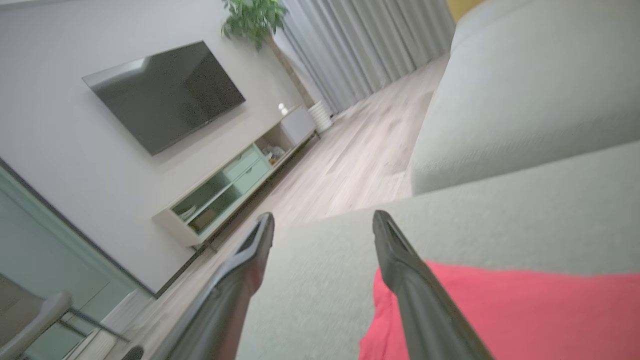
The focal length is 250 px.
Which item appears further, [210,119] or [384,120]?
[210,119]

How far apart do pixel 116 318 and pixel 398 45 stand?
407.9 cm

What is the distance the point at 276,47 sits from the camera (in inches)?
119.88

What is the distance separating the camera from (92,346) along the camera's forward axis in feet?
5.80

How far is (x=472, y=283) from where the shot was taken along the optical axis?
0.15 metres

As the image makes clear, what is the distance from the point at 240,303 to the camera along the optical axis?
7.0 centimetres

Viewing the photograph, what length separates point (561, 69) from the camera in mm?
401

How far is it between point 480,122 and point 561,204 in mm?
293

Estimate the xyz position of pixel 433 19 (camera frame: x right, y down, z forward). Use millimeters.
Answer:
(1286, -2057, 2734)

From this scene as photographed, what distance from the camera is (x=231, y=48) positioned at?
9.281 ft

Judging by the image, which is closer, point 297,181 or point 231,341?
point 231,341

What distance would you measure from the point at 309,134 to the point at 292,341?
2900 millimetres

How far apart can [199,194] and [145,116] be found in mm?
755

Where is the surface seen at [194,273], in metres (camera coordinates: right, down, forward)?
(-0.969, 0.568, 1.871)

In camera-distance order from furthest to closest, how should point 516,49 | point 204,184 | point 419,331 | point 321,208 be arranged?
1. point 204,184
2. point 321,208
3. point 516,49
4. point 419,331

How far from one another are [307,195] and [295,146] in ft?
3.88

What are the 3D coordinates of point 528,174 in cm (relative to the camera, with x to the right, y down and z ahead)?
(23.4, -2.9, 27.1)

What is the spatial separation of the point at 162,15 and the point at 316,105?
184.3cm

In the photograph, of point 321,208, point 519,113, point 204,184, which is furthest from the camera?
point 204,184

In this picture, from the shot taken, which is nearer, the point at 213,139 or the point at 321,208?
the point at 321,208

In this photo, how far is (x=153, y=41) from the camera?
7.262ft

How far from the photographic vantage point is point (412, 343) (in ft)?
0.22

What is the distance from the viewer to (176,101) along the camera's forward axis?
2178mm
